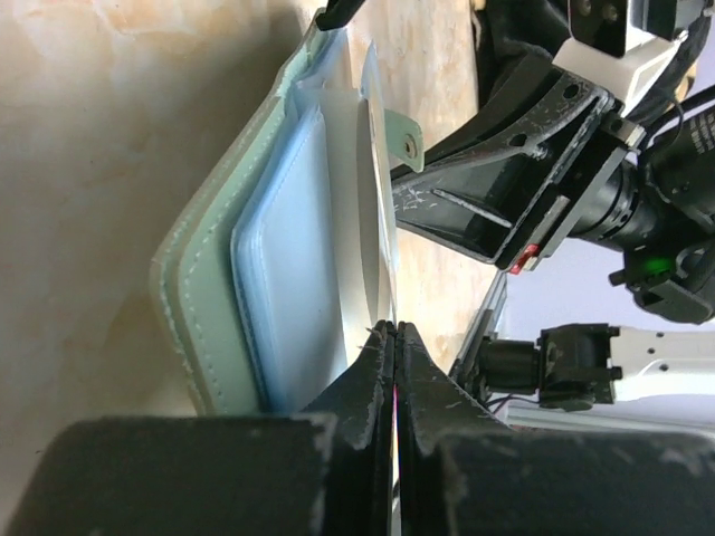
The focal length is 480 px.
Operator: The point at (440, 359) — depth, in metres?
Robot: around 0.414 metres
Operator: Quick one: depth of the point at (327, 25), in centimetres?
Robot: around 14.6 centimetres
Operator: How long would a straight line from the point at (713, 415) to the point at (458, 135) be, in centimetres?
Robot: around 75.5 centimetres
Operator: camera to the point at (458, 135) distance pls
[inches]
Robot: around 9.4 inches
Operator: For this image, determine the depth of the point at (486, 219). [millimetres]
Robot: around 256 millimetres
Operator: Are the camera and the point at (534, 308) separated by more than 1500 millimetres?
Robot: nope
